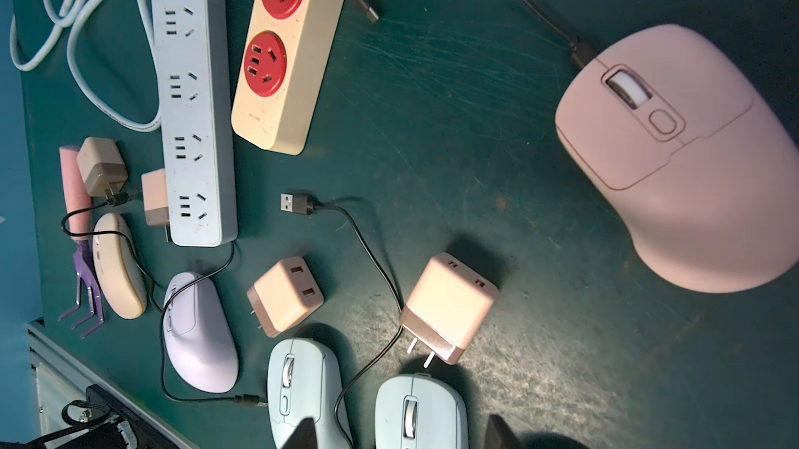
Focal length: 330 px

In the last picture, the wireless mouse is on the left.
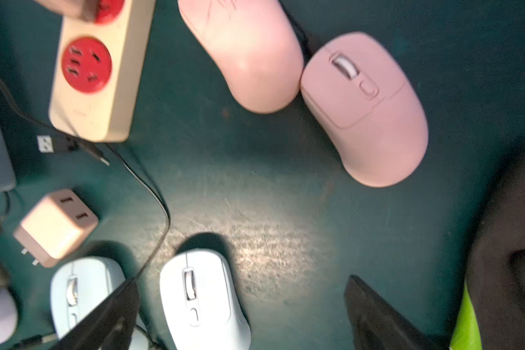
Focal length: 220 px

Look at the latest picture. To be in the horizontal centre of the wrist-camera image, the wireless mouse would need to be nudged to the left.
